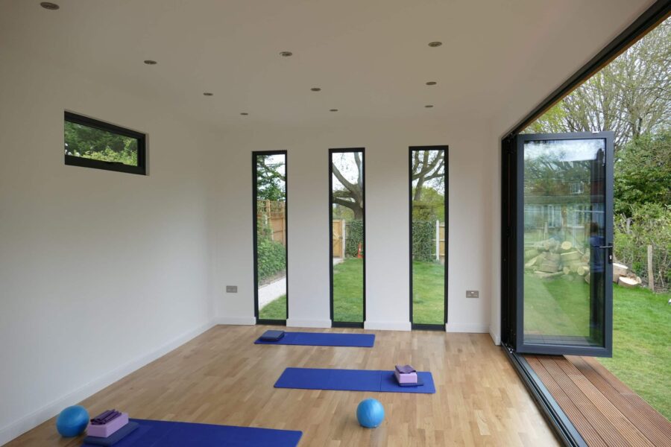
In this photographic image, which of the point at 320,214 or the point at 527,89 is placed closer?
the point at 527,89

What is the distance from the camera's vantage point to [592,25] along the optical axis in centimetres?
227

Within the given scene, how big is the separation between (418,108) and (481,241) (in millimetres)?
1850

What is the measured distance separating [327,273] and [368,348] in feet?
4.17

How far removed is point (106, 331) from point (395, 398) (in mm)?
2597

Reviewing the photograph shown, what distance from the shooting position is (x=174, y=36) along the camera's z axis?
2.88 meters

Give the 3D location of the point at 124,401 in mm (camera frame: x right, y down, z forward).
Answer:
(-1714, 1442, 3625)

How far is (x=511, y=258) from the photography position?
4691 mm

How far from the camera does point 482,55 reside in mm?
3250

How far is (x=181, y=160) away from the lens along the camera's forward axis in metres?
5.30

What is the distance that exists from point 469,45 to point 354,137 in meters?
2.84

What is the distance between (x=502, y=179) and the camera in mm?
4910

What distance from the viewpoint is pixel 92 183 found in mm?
3844

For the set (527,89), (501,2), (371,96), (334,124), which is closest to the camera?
(501,2)

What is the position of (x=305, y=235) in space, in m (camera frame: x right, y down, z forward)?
(-0.40, 0.16, 5.93)

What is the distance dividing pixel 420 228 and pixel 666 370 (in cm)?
288

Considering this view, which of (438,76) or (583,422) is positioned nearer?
(583,422)

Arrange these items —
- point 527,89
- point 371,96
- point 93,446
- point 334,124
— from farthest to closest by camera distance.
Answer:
point 334,124, point 371,96, point 527,89, point 93,446

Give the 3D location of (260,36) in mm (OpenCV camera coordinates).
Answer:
(-483, -1210, 2885)

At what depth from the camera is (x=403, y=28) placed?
2.77 m

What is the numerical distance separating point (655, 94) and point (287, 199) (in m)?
4.08

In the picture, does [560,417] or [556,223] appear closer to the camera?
[560,417]

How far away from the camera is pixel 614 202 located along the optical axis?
13.1 ft
